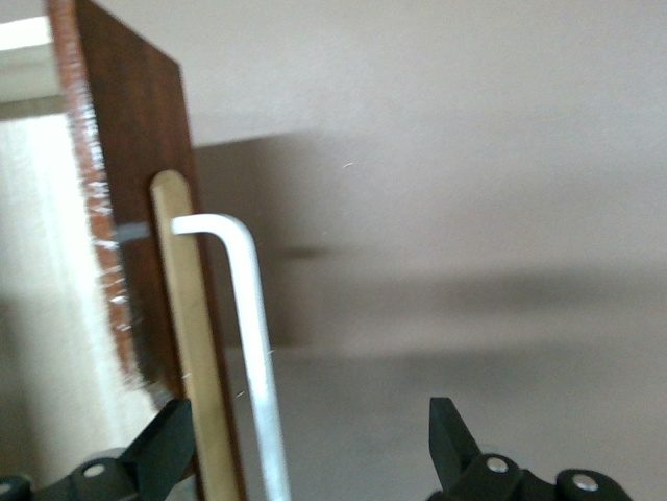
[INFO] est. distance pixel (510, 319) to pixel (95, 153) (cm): 28.8
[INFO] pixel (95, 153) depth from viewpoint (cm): 13.0
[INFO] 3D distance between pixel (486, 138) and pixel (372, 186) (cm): 8.9
